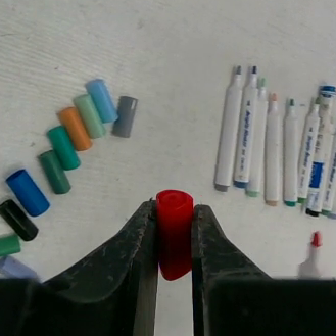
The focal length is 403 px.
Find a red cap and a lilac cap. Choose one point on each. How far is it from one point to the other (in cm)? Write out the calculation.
Red cap: pixel (174, 231), depth ≈ 12.9 cm
Lilac cap: pixel (14, 268), depth ≈ 27.6 cm
Difference across the image ≈ 12.7 cm
Depth difference = 27.6 - 12.9 = 14.7 cm
Straight-line distance = √(difference across the image² + depth difference²) = √(12.7² + 14.7²) = 19.4 cm
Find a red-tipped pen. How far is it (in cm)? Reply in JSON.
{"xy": [313, 256], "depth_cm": 47.3}
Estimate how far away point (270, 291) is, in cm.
3.4
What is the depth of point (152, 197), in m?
0.335
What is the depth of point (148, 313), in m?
0.105
